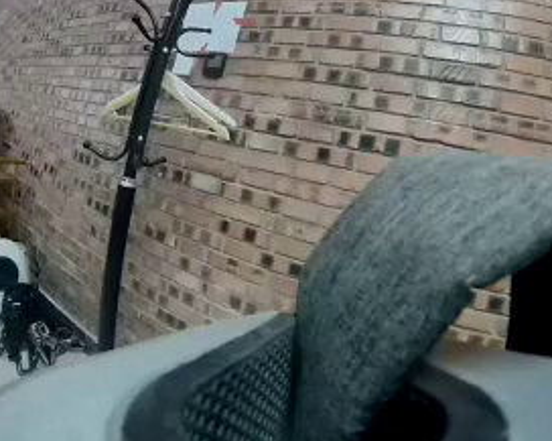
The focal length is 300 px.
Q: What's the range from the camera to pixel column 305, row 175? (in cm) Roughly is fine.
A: 89
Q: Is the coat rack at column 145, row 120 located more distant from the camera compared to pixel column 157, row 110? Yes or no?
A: no
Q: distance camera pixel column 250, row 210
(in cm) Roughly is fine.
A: 97
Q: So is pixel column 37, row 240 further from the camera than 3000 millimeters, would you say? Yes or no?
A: no
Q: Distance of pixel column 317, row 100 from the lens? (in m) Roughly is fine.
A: 0.86
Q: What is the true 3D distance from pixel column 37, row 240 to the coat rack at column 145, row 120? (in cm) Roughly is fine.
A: 136
